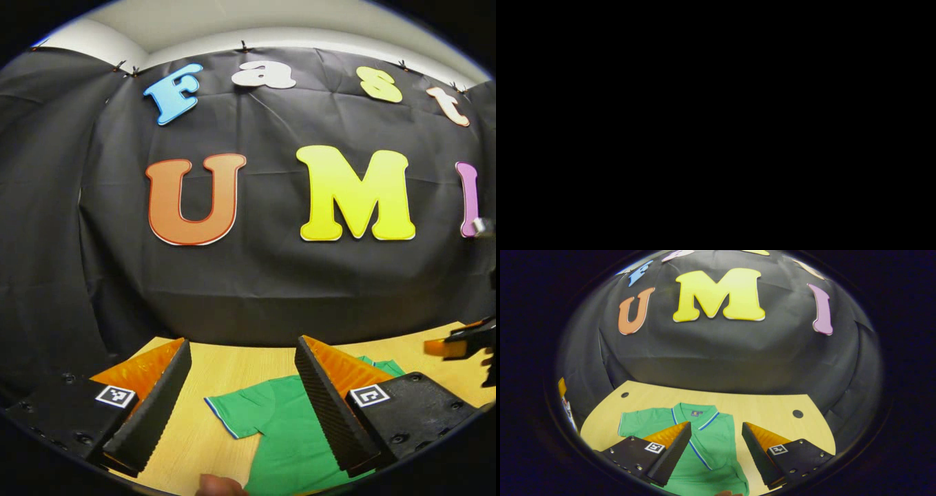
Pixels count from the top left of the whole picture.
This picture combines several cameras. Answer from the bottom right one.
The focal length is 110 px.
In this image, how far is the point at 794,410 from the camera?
35.7cm

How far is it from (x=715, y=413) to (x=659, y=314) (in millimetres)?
510

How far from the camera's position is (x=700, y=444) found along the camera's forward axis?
0.252m

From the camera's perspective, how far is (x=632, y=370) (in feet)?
1.684

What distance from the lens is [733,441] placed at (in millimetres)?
265

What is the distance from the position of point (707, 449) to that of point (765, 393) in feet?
1.225

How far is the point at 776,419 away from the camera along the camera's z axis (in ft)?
1.086

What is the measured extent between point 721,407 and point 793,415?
0.992ft

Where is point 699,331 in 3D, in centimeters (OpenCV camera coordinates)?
(-7.0, -18.7, 37.0)

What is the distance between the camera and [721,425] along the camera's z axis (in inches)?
12.80

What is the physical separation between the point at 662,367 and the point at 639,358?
0.160 meters

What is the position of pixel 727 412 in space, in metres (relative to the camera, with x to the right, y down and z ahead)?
(0.032, 0.155, 0.385)

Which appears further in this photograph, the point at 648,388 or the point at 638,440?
the point at 648,388

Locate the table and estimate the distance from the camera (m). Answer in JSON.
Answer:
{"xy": [765, 407], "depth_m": 0.397}

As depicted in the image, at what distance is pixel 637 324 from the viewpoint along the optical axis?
0.370m

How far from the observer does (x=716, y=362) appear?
423mm

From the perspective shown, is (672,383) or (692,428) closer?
(692,428)

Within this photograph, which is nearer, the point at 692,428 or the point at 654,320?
the point at 692,428
